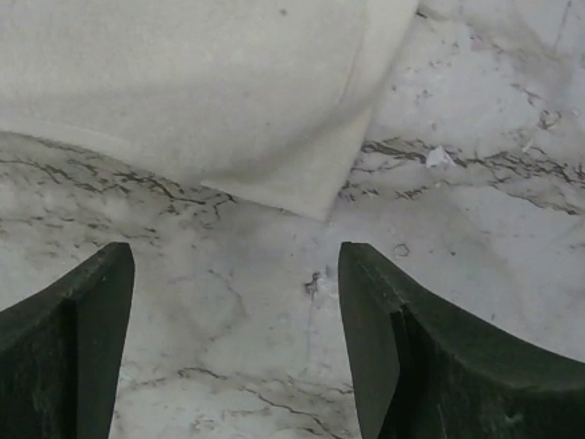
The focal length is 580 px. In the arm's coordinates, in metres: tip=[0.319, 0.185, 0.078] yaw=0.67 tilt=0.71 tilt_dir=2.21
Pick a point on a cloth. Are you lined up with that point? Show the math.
Cloth: pixel (134, 7)
Spot straight below the gripper: (238, 203)
Gap right in the picture: about -0.034 m
Gap up in the picture: about 0.069 m
Picture right, in the arm's axes = (cos(yaw), sin(yaw)) = (cos(0.67), sin(0.67)) = (0.784, 0.621)
Picture up, in the arm's axes = (-sin(yaw), cos(yaw)) = (-0.621, 0.784)
Move = gap right * picture right + gap up * picture up = -0.034 * (0.784, 0.621) + 0.069 * (-0.621, 0.784) = (-0.070, 0.033) m
New position = tip + move = (0.319, 0.185) + (-0.070, 0.033) = (0.249, 0.218) m
Length of the move = sqrt((-0.070)^2 + 0.033^2) = 0.077 m
Lined up (within 0.02 m)? 0.077 >= 0.02, so no
